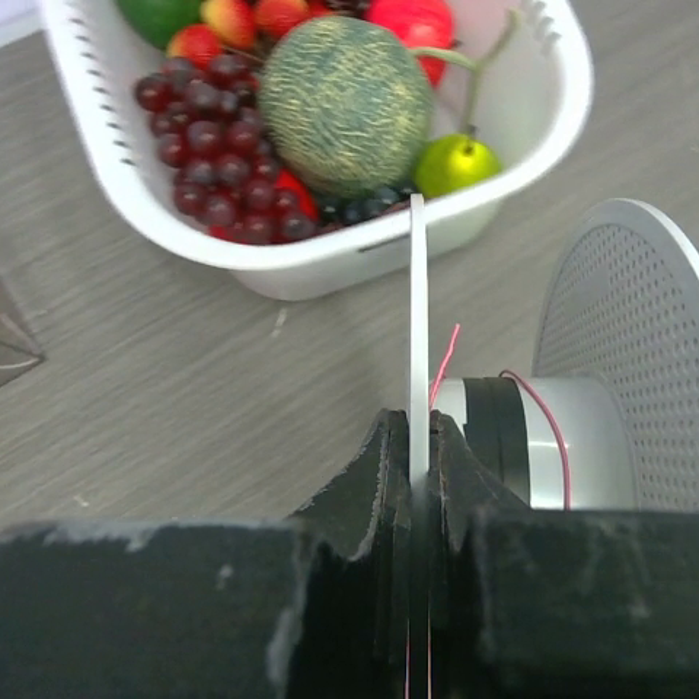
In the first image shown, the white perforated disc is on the right.
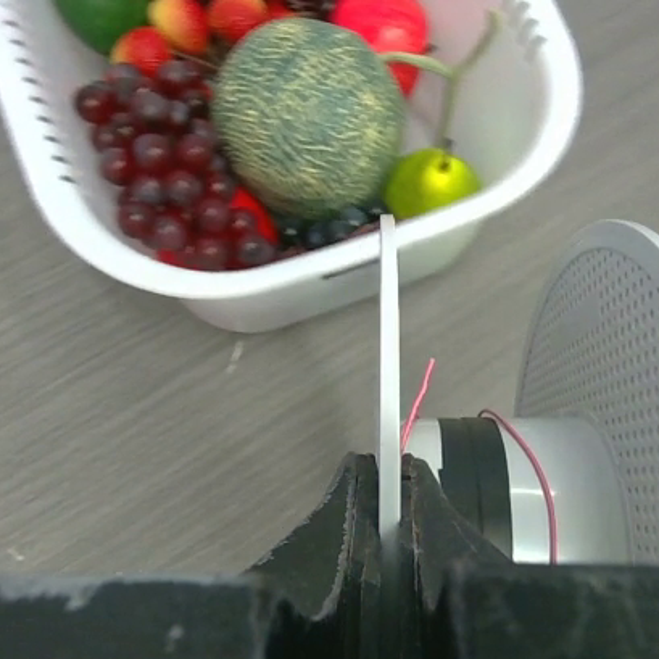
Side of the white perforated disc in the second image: right.
